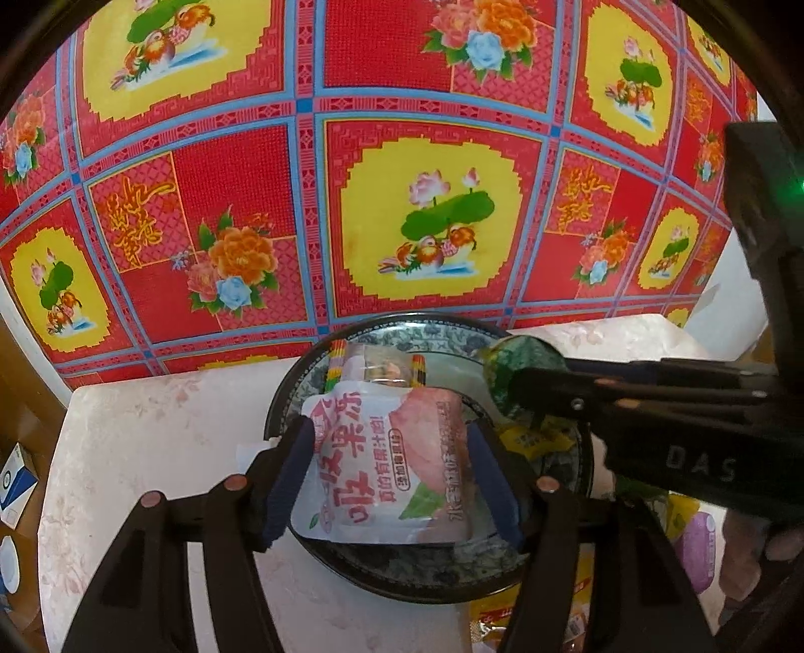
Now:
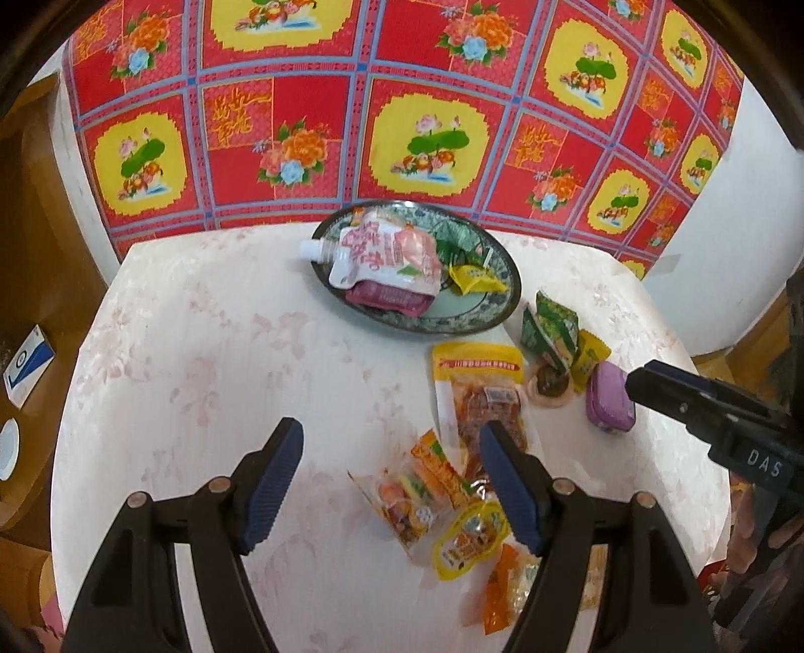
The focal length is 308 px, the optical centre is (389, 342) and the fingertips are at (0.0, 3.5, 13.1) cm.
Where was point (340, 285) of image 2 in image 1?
[309, 532]
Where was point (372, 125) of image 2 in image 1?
[338, 202]
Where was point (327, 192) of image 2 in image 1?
[291, 315]
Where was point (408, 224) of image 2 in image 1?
[415, 371]
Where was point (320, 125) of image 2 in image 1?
[257, 216]
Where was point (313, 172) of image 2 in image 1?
[264, 289]
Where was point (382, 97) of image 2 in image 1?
[347, 153]
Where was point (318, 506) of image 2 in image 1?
out of view
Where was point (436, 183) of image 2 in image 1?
[451, 277]
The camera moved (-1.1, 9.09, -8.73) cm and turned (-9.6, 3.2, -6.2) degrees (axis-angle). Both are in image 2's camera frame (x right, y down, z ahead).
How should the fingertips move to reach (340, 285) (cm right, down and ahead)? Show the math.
Same point in image 1: (309, 532)
Lens distortion: too large to triangulate
Depth by eye ≈ 19.5 cm
Right of the camera = (x - centre x) * depth / focal length = (340 - 389) * 19.5 / 308 = -3.1 cm
Down from the camera = (y - centre y) * depth / focal length = (285 - 342) * 19.5 / 308 = -3.6 cm
From the fingertips = (right, down, depth) - fingertips = (-3.1, -3.6, 19.5) - (0.0, 3.5, 13.1) = (-3.1, -7.1, 6.4) cm
Between the fingers? no
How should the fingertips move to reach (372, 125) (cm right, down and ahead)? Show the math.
Same point in image 1: (338, 202)
Lens distortion: significant, but it mostly cancels in the depth
Without the rotation = (338, 202) rotated by (9.6, -3.2, 6.2) degrees = (334, 126)
Disparity in x = 334 - 372 = -38 px
Pixels from centre = 334 - 389 = -55 px
Depth = (focal length * move right - pixels from centre * move ahead) / disparity = (308 * (-1.1) - (-55) * (-8.73)) / (-38) = (-338.8 - 480.15) / (-38) = -818.95 / (-38) = 21.6 cm
Right of the camera ≈ -1.5 cm
Down from the camera ≈ -18.6 cm
From the fingertips = (right, down, depth) - fingertips = (-1.5, -18.6, 21.6) - (0.0, 3.5, 13.1) = (-1.5, -22.1, 8.5) cm
Between the fingers? no
